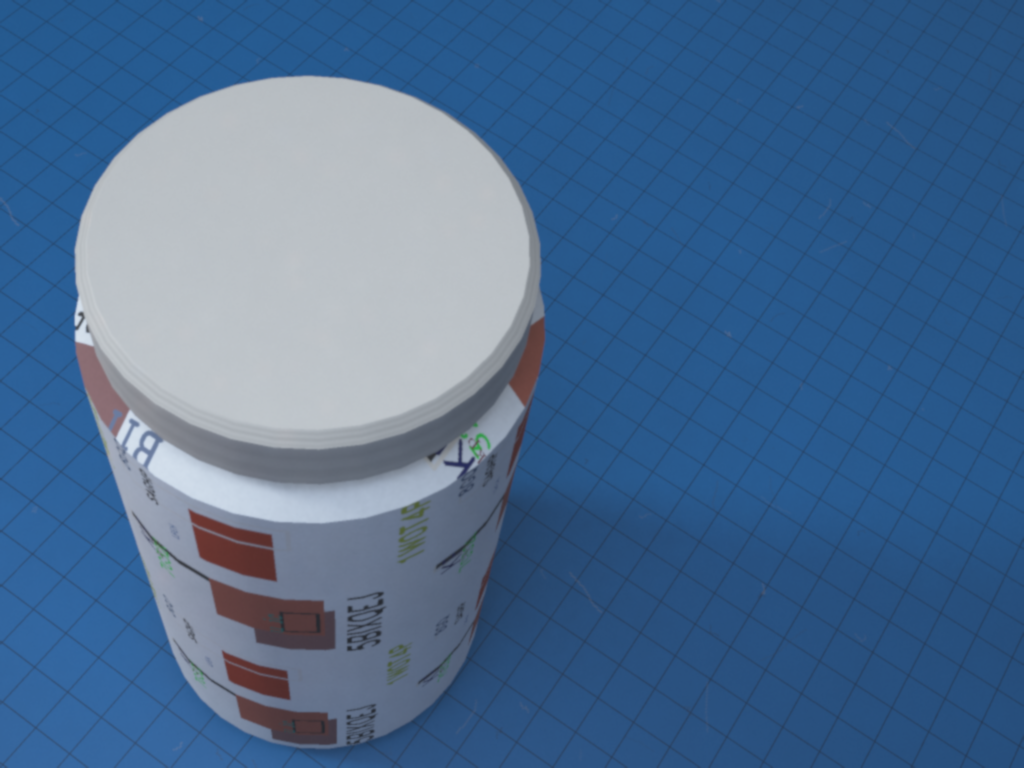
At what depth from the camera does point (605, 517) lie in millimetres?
348

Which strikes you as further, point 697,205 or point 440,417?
point 697,205

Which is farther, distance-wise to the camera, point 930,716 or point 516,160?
point 516,160

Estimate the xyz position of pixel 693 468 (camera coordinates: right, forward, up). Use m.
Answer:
(0.050, 0.358, -0.023)

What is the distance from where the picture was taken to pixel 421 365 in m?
0.19

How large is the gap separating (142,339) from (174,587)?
7.2 centimetres

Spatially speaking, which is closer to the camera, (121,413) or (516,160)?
(121,413)

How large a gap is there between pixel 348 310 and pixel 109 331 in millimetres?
34

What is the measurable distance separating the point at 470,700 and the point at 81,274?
0.17 meters

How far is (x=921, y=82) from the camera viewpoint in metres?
0.45

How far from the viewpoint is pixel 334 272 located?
196 mm

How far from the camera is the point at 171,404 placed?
0.600 ft

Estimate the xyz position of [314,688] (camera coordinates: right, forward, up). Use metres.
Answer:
(-0.040, 0.264, -0.062)

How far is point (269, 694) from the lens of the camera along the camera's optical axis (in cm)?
27.1

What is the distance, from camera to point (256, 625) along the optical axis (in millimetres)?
236

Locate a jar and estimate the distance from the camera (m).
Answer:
(312, 391), 0.185 m

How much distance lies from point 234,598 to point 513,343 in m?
0.07

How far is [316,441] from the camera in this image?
0.598 ft
